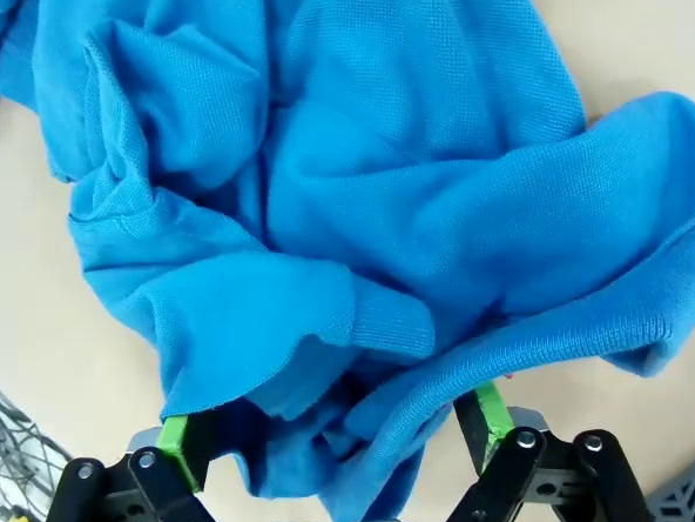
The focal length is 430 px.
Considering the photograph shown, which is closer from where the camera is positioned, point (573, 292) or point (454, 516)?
point (454, 516)

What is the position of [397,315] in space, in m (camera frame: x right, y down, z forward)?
(0.012, 0.013, 0.102)

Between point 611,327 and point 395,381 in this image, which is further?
point 395,381

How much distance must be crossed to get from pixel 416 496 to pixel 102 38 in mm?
249

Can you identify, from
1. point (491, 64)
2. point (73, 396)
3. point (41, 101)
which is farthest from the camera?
point (73, 396)

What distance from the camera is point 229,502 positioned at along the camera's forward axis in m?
0.246

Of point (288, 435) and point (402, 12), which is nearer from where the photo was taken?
point (402, 12)

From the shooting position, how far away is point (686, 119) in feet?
0.264

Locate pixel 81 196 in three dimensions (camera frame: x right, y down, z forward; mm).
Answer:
(-86, -21, 119)

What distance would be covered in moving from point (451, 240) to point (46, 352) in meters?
0.250

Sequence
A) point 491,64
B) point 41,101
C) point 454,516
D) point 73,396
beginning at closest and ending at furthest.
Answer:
1. point 454,516
2. point 491,64
3. point 41,101
4. point 73,396

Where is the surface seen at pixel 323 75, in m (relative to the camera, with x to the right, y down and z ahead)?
(-0.006, -0.049, 0.106)

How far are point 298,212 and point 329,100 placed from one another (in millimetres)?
31

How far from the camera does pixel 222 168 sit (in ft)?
0.365

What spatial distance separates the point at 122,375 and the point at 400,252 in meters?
0.184

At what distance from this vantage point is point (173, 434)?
0.099 meters

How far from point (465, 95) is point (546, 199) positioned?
0.105 feet

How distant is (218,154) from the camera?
109 millimetres

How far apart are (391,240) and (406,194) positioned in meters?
0.012

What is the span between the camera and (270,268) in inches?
4.23

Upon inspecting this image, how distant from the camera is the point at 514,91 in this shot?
9.4cm

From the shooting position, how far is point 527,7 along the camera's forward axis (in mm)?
82

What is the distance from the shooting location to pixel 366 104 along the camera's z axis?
104 millimetres
